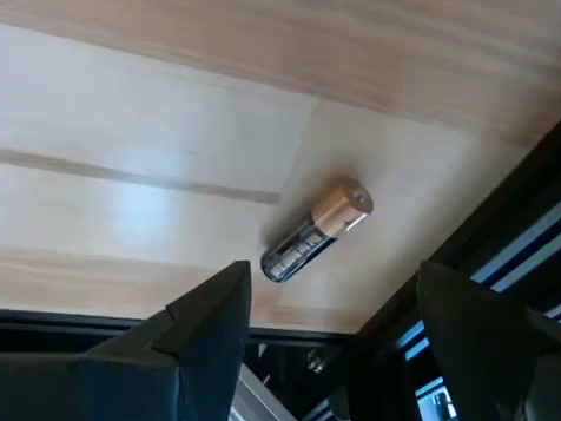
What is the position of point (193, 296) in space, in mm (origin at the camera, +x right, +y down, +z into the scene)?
(-18, 18, 81)

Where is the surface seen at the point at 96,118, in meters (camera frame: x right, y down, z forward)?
(-0.048, -0.024, 0.102)

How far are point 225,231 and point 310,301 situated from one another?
67 millimetres

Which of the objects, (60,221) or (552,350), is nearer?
(552,350)

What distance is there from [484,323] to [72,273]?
6.10 inches

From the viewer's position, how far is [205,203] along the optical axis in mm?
129

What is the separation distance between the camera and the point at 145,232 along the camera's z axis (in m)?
0.141

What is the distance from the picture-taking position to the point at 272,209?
0.133 m

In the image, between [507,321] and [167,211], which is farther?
[167,211]

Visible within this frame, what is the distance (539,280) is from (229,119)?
13.2 cm

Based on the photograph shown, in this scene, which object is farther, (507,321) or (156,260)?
(156,260)

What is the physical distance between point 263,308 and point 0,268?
4.40 inches

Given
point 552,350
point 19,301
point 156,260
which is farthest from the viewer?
point 19,301

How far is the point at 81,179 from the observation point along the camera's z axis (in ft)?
0.393

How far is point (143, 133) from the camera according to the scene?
0.106m

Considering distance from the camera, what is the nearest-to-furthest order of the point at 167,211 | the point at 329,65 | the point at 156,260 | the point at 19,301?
the point at 329,65, the point at 167,211, the point at 156,260, the point at 19,301

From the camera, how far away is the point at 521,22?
0.083 metres

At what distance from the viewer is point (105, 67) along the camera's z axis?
91 millimetres

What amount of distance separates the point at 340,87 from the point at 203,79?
0.034 m

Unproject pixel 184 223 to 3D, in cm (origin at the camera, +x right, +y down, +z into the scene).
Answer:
(-3.4, 0.5, 13.8)

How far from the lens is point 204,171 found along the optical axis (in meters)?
0.118

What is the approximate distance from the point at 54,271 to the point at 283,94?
0.412 ft

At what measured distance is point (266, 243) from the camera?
0.488 feet
